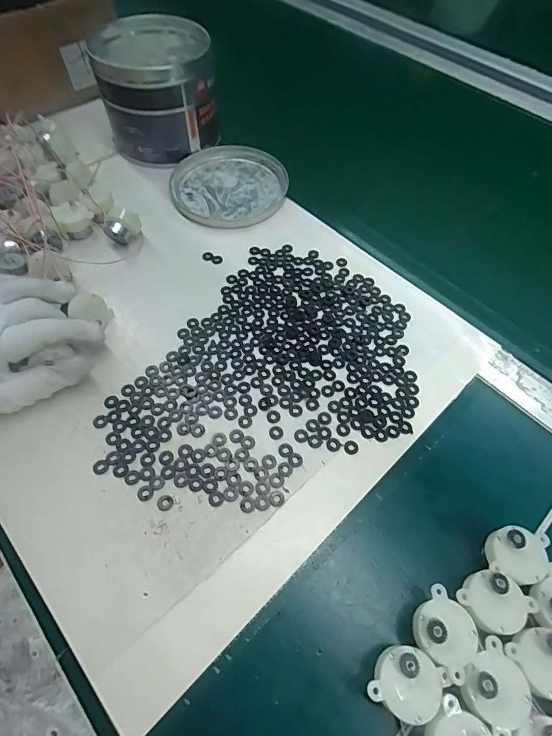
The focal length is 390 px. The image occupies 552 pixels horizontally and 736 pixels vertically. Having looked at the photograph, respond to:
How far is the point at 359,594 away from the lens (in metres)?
0.250

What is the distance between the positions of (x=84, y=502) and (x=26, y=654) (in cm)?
14.1

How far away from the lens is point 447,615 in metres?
0.223

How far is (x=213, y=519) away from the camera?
0.269m

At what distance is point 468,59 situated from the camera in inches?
25.98

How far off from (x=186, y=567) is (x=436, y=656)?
152 mm

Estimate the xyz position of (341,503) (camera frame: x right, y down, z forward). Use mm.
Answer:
(46, 95, 277)

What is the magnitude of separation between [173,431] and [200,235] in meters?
0.215

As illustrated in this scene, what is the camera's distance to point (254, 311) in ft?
1.194

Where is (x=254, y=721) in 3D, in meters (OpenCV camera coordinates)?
(-0.012, 0.195, 0.218)

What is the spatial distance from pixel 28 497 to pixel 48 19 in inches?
21.76

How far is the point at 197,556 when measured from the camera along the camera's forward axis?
10.10 inches

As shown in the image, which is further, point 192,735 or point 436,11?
point 436,11

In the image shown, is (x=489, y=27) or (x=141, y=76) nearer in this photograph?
(x=141, y=76)

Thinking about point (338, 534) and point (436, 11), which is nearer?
point (338, 534)

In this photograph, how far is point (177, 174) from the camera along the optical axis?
1.510ft

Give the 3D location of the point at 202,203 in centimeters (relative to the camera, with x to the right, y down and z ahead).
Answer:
(-8.3, -18.4, 44.1)

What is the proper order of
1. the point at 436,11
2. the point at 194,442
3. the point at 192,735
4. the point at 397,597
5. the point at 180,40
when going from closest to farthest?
the point at 192,735, the point at 397,597, the point at 194,442, the point at 180,40, the point at 436,11

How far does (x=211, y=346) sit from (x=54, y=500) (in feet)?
0.533

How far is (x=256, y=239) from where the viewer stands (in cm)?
40.6

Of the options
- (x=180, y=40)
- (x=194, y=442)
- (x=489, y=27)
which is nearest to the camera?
(x=194, y=442)

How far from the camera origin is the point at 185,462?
0.289 metres

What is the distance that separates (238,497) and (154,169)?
1.301ft
